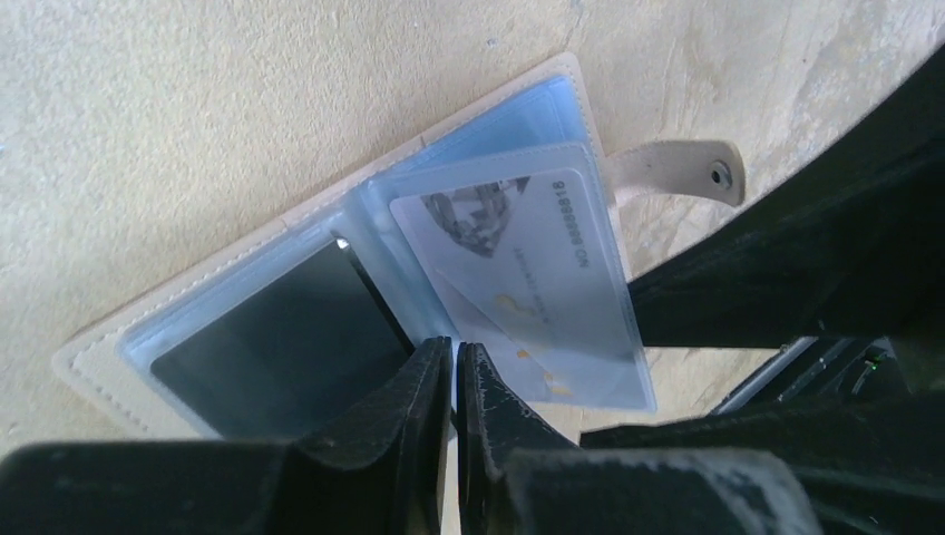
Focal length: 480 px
Query: Compared with the jaws, is the pale card near <524, 258> on the left or the right? Reply in plain English.
Result: I'm going with right.
Query: From this vantage point, how far off is the pale card near <524, 258>? Roughly is fine. Reply in plain English.
Result: About 13 centimetres from the camera.
Query: Please report the distance between the fingertips and the dark card near <279, 334>. Roughly is fine. Reply in plain English.
Result: Roughly 5 centimetres.
